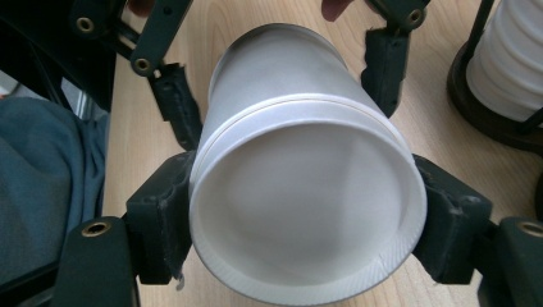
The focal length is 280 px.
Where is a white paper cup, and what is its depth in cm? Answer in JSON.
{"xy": [307, 195], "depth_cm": 7.1}
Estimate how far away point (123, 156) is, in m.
0.256
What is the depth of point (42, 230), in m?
0.204
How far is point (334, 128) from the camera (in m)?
0.063
